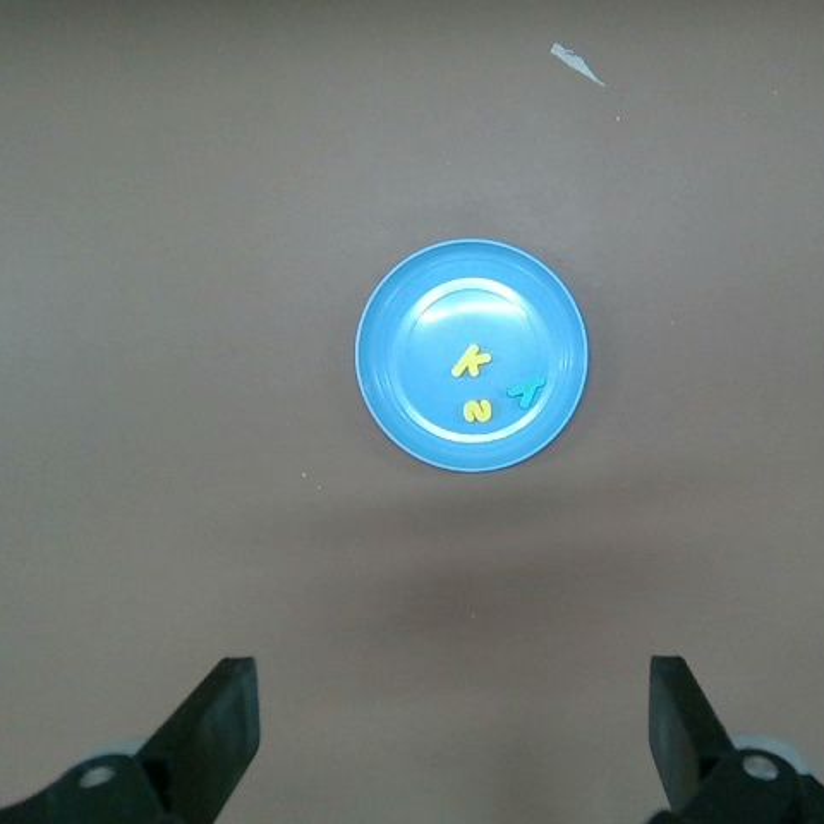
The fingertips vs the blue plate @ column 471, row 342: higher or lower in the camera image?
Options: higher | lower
lower
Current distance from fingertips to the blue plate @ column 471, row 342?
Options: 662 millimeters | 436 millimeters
436 millimeters
